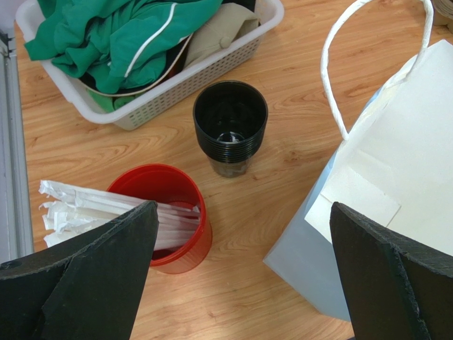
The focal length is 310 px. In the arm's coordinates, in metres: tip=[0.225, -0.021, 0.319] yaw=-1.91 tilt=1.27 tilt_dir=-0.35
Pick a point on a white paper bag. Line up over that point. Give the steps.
White paper bag: pixel (437, 172)
Going straight down, the gripper lands at: (237, 270)
Offset right in the picture ≈ 0.237 m
Offset up in the picture ≈ 0.103 m
Picture right, in the arm's axes = (cos(yaw), sin(yaw)) = (cos(-1.91), sin(-1.91)) = (-0.333, -0.943)
Picture up, in the arm's axes = (-sin(yaw), cos(yaw)) = (0.943, -0.333)
Move = offset right · picture right + offset up · picture up = 0.237 · (-0.333, -0.943) + 0.103 · (0.943, -0.333) = (0.018, -0.258) m
Target = tip + move = (0.225, -0.021) + (0.018, -0.258) = (0.243, -0.279) m
Distance to move = √(0.018² + (-0.258)²) = 0.259 m
Already lined up (within 0.02 m)? 0.259 ≥ 0.02, so no
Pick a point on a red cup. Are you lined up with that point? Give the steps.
Red cup: pixel (155, 182)
Going straight down, the gripper lands at: (237, 270)
Offset right in the picture ≈ -0.100 m
Offset up in the picture ≈ 0.089 m
Picture right, in the arm's axes = (cos(yaw), sin(yaw)) = (cos(-1.91), sin(-1.91)) = (-0.333, -0.943)
Picture up, in the arm's axes = (-sin(yaw), cos(yaw)) = (0.943, -0.333)
Move = offset right · picture right + offset up · picture up = -0.100 · (-0.333, -0.943) + 0.089 · (0.943, -0.333) = (0.117, 0.065) m
Target = tip + move = (0.225, -0.021) + (0.117, 0.065) = (0.342, 0.044) m
Distance to move = √(0.117² + 0.065²) = 0.134 m
Lined up (within 0.02 m)? 0.134 ≥ 0.02, so no
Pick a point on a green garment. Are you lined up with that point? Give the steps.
Green garment: pixel (94, 31)
Going straight down, the gripper lands at: (237, 270)
Offset right in the picture ≈ -0.191 m
Offset up in the picture ≈ 0.278 m
Picture right, in the arm's axes = (cos(yaw), sin(yaw)) = (cos(-1.91), sin(-1.91)) = (-0.333, -0.943)
Picture up, in the arm's axes = (-sin(yaw), cos(yaw)) = (0.943, -0.333)
Move = offset right · picture right + offset up · picture up = -0.191 · (-0.333, -0.943) + 0.278 · (0.943, -0.333) = (0.326, 0.088) m
Target = tip + move = (0.225, -0.021) + (0.326, 0.088) = (0.551, 0.067) m
Distance to move = √(0.326² + 0.088²) = 0.338 m
Lined up (within 0.02 m)? 0.338 ≥ 0.02, so no
